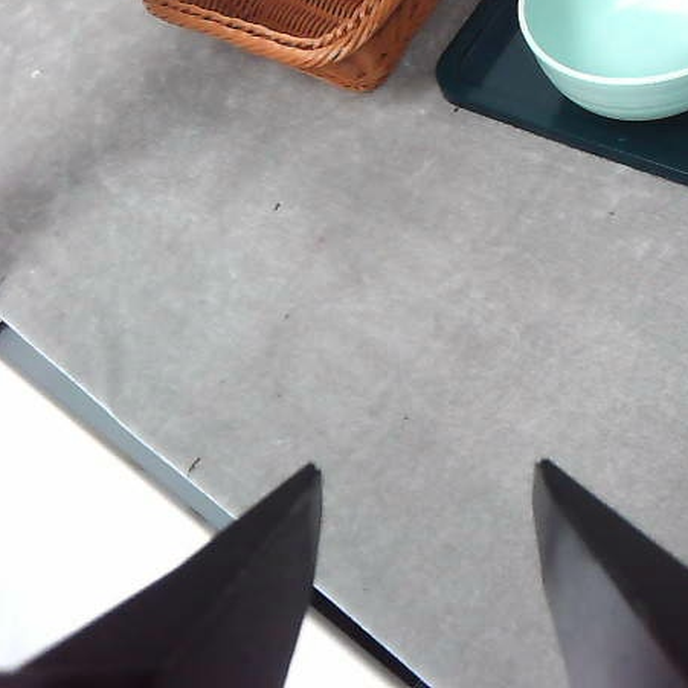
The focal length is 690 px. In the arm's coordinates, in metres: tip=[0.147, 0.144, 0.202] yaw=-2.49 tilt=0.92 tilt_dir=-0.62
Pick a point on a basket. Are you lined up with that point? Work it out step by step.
Basket: at (356, 23)
Going straight down, the gripper lands at: (592, 602)
Error right in the picture ≈ -0.081 m
Error up in the picture ≈ 0.280 m
Picture right, in the arm's axes = (cos(yaw), sin(yaw)) = (cos(-2.49), sin(-2.49)) = (-0.795, -0.606)
Picture up, in the arm's axes = (-sin(yaw), cos(yaw)) = (0.606, -0.795)
Move = error right * picture right + error up * picture up = -0.081 * (-0.795, -0.606) + 0.280 * (0.606, -0.795) = (0.234, -0.174) m
Goal = tip + move = (0.147, 0.144) + (0.234, -0.174) = (0.381, -0.030) m
Distance to move = sqrt(0.234^2 + (-0.174)^2) = 0.292 m
Lined up (within 0.02 m)? 0.292 >= 0.02, so no
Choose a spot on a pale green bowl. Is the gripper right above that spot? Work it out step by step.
Pale green bowl: at (641, 38)
Going straight down, the gripper lands at: (592, 602)
Error right in the picture ≈ 0.060 m
Error up in the picture ≈ 0.276 m
Picture right, in the arm's axes = (cos(yaw), sin(yaw)) = (cos(-2.49), sin(-2.49)) = (-0.795, -0.606)
Picture up, in the arm's axes = (-sin(yaw), cos(yaw)) = (0.606, -0.795)
Move = error right * picture right + error up * picture up = 0.060 * (-0.795, -0.606) + 0.276 * (0.606, -0.795) = (0.120, -0.256) m
Goal = tip + move = (0.147, 0.144) + (0.120, -0.256) = (0.267, -0.112) m
Distance to move = sqrt(0.120^2 + (-0.256)^2) = 0.283 m
Lined up (within 0.02 m)? 0.283 >= 0.02, so no
